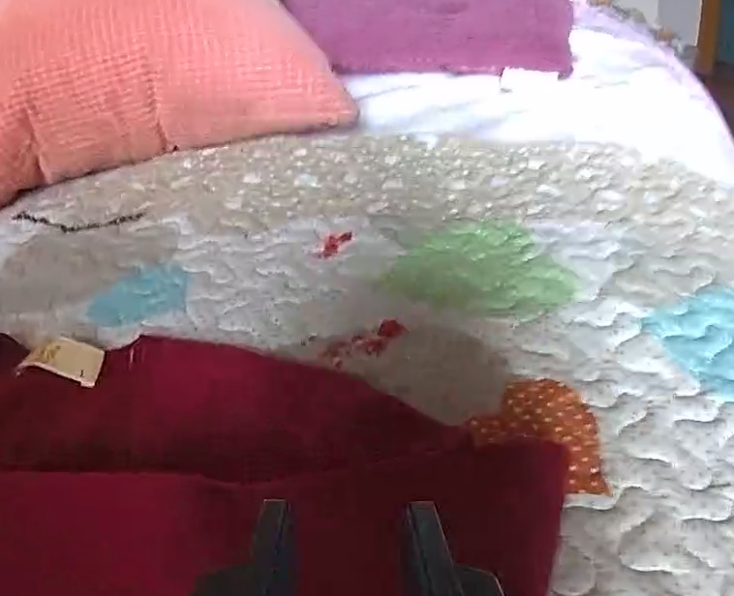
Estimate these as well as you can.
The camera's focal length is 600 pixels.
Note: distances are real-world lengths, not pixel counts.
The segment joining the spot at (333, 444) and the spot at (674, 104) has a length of 16.7 inches.
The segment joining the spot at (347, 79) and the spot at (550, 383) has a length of 14.5 inches.
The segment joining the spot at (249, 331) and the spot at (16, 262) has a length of 7.1 inches.
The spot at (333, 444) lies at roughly 8.1 inches from the camera.
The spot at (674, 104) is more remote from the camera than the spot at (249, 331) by 7.4 inches.
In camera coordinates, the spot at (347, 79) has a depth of 20.0 inches.
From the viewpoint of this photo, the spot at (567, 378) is 9.1 inches away.
